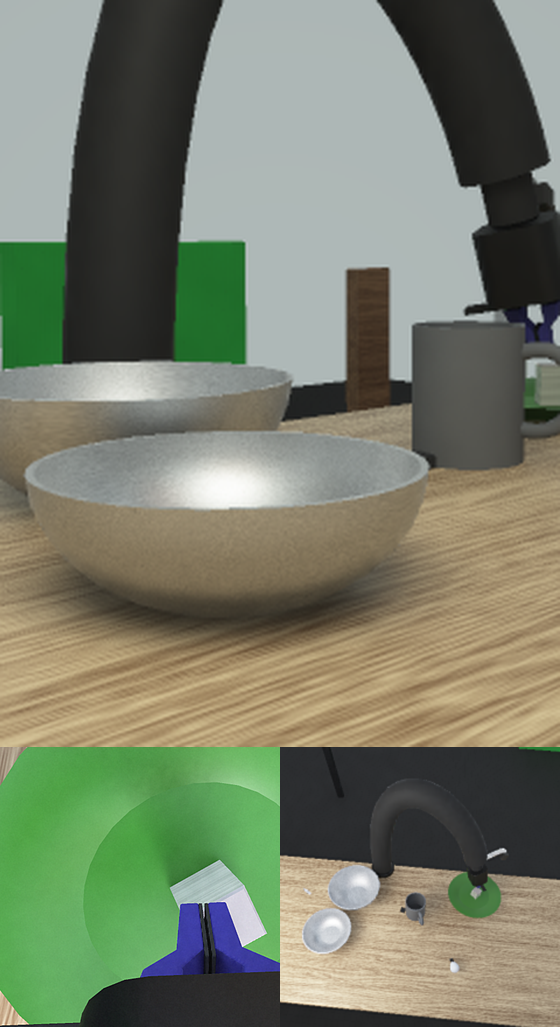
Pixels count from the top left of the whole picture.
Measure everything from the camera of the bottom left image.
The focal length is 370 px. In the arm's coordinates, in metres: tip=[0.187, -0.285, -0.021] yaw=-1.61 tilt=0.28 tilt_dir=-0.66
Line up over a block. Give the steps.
Block: at (221, 890)
Going straight down, the gripper lands at: (197, 911)
Error right in the picture: about 0.012 m
Error up in the picture: about 0.005 m
Picture right, in the arm's axes = (cos(yaw), sin(yaw)) = (cos(-1.61), sin(-1.61)) = (-0.039, -0.999)
Picture up, in the arm's axes = (-sin(yaw), cos(yaw)) = (0.999, -0.039)
Move = error right * picture right + error up * picture up = 0.012 * (-0.039, -0.999) + 0.005 * (0.999, -0.039) = (0.005, -0.012) m
Goal = tip + move = (0.187, -0.285) + (0.005, -0.012) = (0.192, -0.297) m
Distance to move = sqrt(0.005^2 + (-0.012)^2) = 0.013 m
Lined up to begin with (within 0.02 m)? 0.013 < 0.02, so yes
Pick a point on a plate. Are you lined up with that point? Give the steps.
Plate: at (161, 823)
Going straight down, the gripper lands at: (197, 911)
Error right in the picture: about -0.007 m
Error up in the picture: about 0.028 m
Picture right, in the arm's axes = (cos(yaw), sin(yaw)) = (cos(-1.61), sin(-1.61)) = (-0.039, -0.999)
Picture up, in the arm's axes = (-sin(yaw), cos(yaw)) = (0.999, -0.039)
Move = error right * picture right + error up * picture up = -0.007 * (-0.039, -0.999) + 0.028 * (0.999, -0.039) = (0.028, 0.006) m
Goal = tip + move = (0.187, -0.285) + (0.028, 0.006) = (0.215, -0.279) m
Distance to move = sqrt(0.028^2 + 0.006^2) = 0.029 m
Lined up (within 0.02 m)? 0.029 >= 0.02, so no
